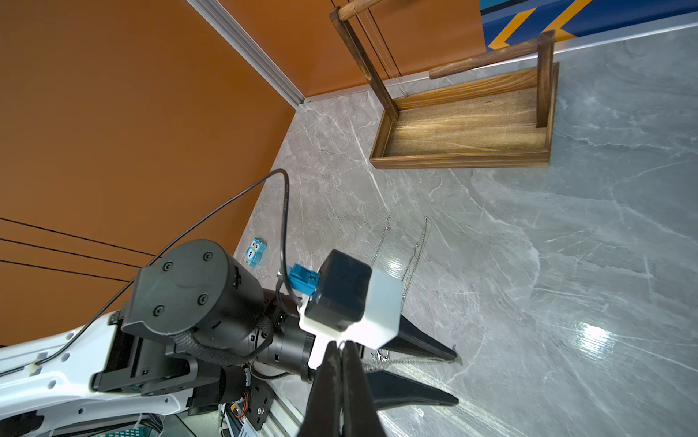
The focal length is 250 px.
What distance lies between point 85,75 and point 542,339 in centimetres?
93.9

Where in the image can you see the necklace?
(412,361)

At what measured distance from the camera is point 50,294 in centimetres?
52.1

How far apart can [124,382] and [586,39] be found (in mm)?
736

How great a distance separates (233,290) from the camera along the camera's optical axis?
16.8cm

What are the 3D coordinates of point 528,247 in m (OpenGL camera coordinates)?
(0.253, -0.038, -0.358)

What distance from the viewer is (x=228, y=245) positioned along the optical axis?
79.5 cm

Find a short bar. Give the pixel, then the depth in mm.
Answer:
[483,60], 331 mm

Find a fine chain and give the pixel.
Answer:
[376,40]

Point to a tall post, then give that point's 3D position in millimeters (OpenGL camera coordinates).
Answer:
(367, 63), at (34, 273, -462)

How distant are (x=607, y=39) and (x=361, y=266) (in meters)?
0.552

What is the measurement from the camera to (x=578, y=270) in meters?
0.321

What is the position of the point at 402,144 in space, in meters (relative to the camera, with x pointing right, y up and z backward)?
(0.118, 0.152, -0.543)

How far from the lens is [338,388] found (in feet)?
0.241

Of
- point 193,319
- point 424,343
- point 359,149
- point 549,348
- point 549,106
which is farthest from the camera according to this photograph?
point 359,149

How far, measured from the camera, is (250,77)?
0.772m

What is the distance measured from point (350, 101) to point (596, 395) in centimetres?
70.4

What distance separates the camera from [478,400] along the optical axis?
331mm

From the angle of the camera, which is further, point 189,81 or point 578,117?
point 189,81

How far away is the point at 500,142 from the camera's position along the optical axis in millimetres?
428

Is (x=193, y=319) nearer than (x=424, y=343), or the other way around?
(x=193, y=319)
